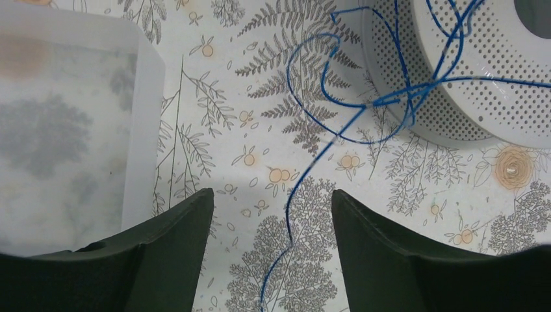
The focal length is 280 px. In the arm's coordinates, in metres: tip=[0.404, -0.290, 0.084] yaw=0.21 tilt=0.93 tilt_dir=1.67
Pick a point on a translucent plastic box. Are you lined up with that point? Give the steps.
Translucent plastic box: at (65, 130)
Where the gripper would land, going straight down: (260, 186)
Error right in the image ≈ -0.140 m
Error up in the image ≈ 0.040 m
Image right, in the arm's axes = (cos(yaw), sin(yaw)) = (cos(0.21), sin(0.21)) = (0.978, 0.208)
Image up, in the arm's axes = (-sin(yaw), cos(yaw)) = (-0.208, 0.978)
Move = error right · image right + error up · image up = -0.140 · (0.978, 0.208) + 0.040 · (-0.208, 0.978) = (-0.145, 0.010) m
Goal = tip + move = (0.404, -0.290) + (-0.145, 0.010) = (0.259, -0.280) m
Length of the move = √((-0.145)² + 0.010²) = 0.145 m
Lined up (within 0.02 m)? 0.145 ≥ 0.02, so no
